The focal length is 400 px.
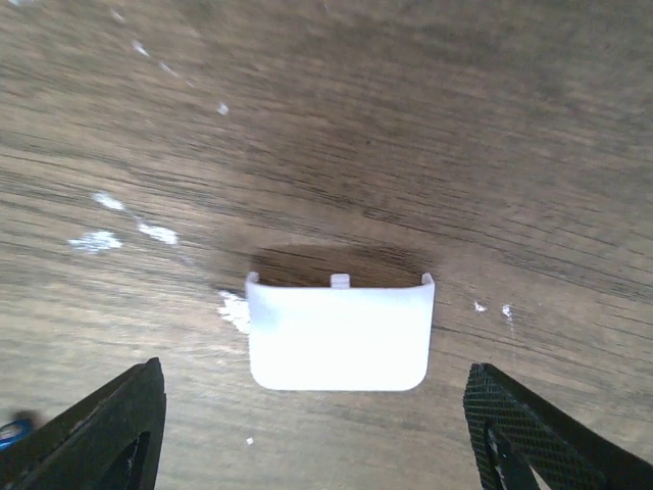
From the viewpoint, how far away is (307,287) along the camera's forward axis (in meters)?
0.122

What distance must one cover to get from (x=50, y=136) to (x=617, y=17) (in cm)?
15.2

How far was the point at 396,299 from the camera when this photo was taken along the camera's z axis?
0.113 meters

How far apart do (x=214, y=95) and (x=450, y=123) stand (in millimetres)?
64

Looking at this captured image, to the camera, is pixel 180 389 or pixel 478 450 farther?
pixel 180 389

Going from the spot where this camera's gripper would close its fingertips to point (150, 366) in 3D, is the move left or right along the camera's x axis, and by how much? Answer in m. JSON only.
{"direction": "left", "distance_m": 0.041}

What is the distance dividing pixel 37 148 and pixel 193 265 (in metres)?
0.054

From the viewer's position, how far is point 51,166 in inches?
4.40

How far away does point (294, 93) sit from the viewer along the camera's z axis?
0.105 m

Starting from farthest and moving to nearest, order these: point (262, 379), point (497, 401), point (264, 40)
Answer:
point (262, 379) → point (264, 40) → point (497, 401)

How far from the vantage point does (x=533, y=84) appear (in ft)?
0.341

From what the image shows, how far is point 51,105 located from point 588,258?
159 mm

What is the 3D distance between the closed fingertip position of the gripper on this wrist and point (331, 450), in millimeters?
60

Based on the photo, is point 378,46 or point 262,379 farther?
point 262,379

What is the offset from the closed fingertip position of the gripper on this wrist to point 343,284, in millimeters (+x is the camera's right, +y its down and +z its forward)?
(4, -23, 22)

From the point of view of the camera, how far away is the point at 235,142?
109mm

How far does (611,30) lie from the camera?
0.100 meters

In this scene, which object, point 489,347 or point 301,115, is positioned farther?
point 489,347

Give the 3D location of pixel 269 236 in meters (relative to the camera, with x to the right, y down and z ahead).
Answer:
(-0.016, -0.003, 0.117)

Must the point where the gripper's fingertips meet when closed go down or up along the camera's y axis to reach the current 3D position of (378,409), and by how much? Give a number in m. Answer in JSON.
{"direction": "down", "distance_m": 0.022}

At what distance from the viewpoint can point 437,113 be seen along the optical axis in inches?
4.19

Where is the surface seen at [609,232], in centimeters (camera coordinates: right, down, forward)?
(8.4, -0.4, 11.6)

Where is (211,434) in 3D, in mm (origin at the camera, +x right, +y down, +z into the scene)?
(-40, 67, 140)

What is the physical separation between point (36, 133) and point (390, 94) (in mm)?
98

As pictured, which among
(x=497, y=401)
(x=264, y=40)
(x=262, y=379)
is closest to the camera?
(x=497, y=401)

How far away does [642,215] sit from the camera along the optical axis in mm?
114

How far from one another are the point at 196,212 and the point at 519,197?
9.3 centimetres
